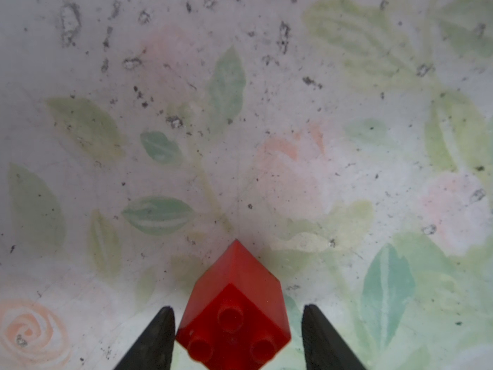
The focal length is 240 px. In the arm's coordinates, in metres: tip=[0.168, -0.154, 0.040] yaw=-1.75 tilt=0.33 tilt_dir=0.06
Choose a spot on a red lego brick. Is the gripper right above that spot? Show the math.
Red lego brick: pixel (233, 332)
Where the gripper would land: (241, 320)
Error right in the image ≈ -0.002 m
Error up in the image ≈ 0.006 m, ignoring height (the point only appears below the landing spot because of the viewpoint)
Image right, in the arm's axes = (cos(yaw), sin(yaw)) = (cos(-1.75), sin(-1.75)) = (-0.178, -0.984)
Image up, in the arm's axes = (-sin(yaw), cos(yaw)) = (0.984, -0.178)
Move = error right × image right + error up × image up = -0.002 × (-0.178, -0.984) + 0.006 × (0.984, -0.178) = (0.006, 0.001) m
Target = tip + move = (0.168, -0.154) + (0.006, 0.001) = (0.174, -0.153) m
Distance to move = √(0.006² + 0.001²) = 0.006 m
Lined up (within 0.02 m)? 0.006 < 0.02, so yes
